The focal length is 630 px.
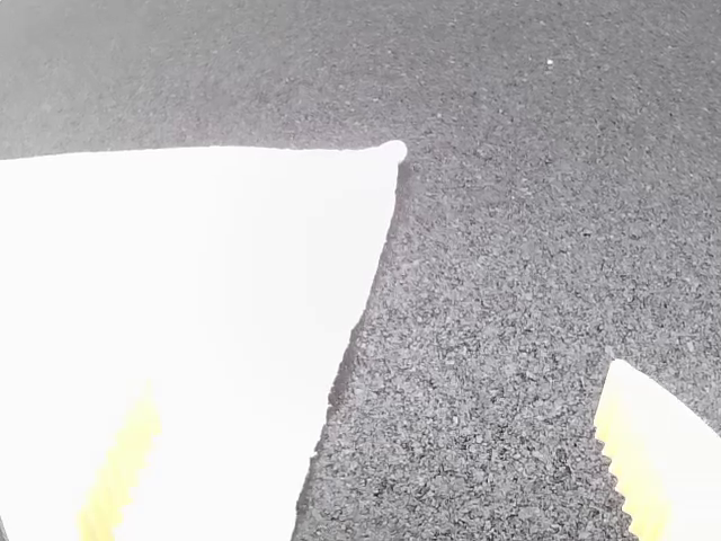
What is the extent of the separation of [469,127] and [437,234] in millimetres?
61

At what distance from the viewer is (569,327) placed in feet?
0.67

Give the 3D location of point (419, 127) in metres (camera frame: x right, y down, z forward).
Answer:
(0.023, -0.069, 0.272)

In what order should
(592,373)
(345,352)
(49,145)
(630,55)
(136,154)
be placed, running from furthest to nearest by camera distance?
(49,145), (136,154), (630,55), (345,352), (592,373)

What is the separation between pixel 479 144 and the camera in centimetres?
25.9

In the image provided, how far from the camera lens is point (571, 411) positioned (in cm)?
18.6

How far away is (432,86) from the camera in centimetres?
28.7

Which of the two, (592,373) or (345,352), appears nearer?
(592,373)

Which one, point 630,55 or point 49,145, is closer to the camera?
point 630,55

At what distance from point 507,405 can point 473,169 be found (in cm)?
10.4

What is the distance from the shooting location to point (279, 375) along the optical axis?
0.712 feet

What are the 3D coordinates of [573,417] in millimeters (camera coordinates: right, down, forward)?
(65, 43, 185)

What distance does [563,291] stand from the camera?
21.1 centimetres

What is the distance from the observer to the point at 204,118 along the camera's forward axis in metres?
0.31

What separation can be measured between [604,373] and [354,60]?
0.690ft

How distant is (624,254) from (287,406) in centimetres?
13.4

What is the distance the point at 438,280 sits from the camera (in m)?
0.23

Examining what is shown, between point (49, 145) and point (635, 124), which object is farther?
point (49, 145)

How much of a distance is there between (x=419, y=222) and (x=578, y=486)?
11.9 cm

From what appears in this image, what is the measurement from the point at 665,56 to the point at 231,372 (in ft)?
0.85

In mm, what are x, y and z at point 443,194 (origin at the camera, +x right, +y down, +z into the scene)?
(30, -35, 248)

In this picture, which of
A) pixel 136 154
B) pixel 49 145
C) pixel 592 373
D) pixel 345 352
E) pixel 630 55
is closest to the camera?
pixel 592 373

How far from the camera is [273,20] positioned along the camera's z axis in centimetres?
35.8
